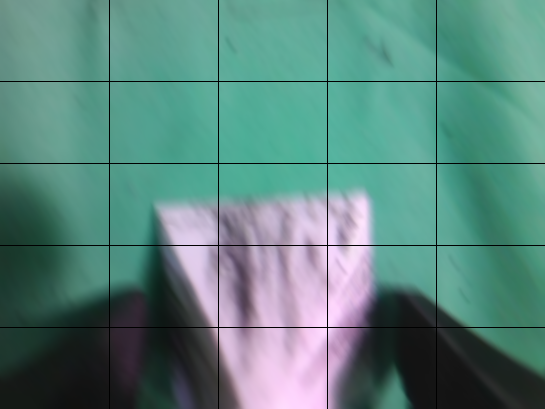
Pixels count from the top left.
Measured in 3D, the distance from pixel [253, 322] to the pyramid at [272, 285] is one centimetre.
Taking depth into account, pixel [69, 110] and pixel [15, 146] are two centimetres apart.
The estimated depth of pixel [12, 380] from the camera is seven centimetres.
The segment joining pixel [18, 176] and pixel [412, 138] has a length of eleven centimetres.
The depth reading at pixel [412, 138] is twelve centimetres.
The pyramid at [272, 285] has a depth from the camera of eleven centimetres.
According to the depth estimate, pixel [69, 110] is twelve centimetres from the camera.
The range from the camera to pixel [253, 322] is eleven centimetres.
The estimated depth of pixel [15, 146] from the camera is twelve centimetres.
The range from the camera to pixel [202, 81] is twelve centimetres.
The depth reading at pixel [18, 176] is twelve centimetres.
